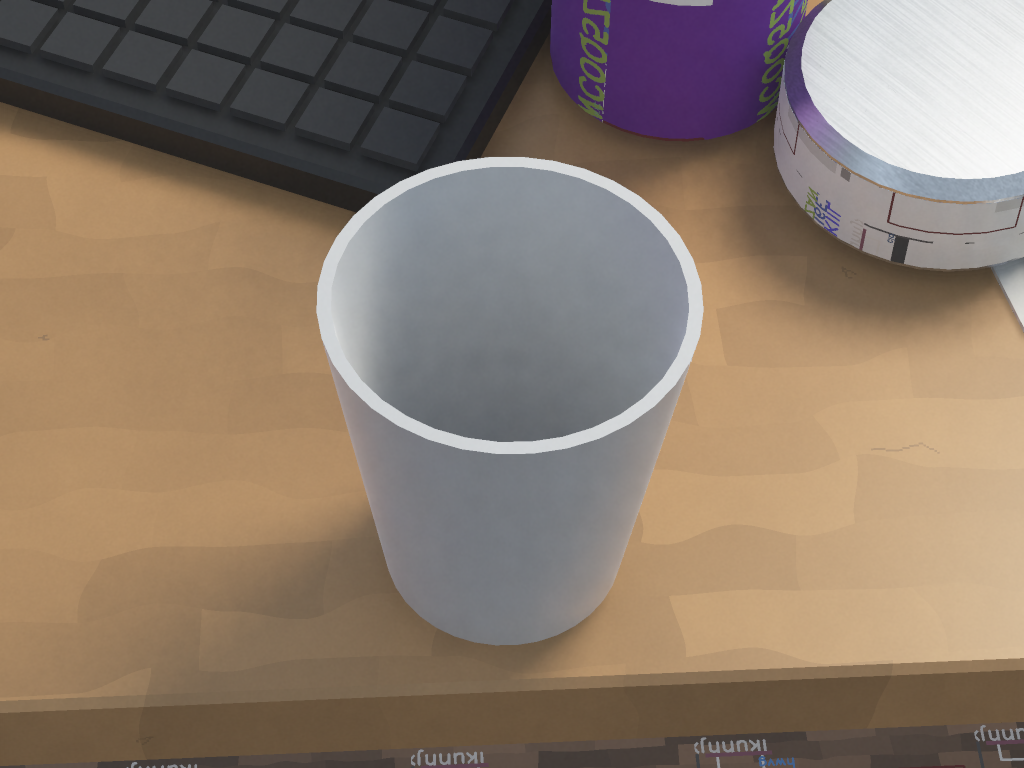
> Point [903, 268] vs point [591, 550], which is nearer the lens? Format: JSON
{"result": "point [591, 550]"}
> Say the depth of the cup at [507, 355]. Answer in cm. Format: JSON
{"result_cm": 56.2}
> What's the straight distance from point [651, 102] over to the cup at [507, 355]? Answer in cm. Format: JSON
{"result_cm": 10.8}
> Is point [493, 188] at less than 80 cm from the camera? Format: JSON
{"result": true}
> I want to know how far point [591, 550] is from point [903, 268]. Answer in cm. Format: JSON
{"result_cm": 15.0}
> What is the distance between the camera and point [542, 181]? Answer in cm. Format: JSON
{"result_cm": 52.4}
> How far is point [542, 181] away from point [493, 188]? Answer in cm. Format: JSON
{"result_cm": 1.1}
> Range to point [777, 415]? Answer in cm. Format: JSON
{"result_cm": 59.8}
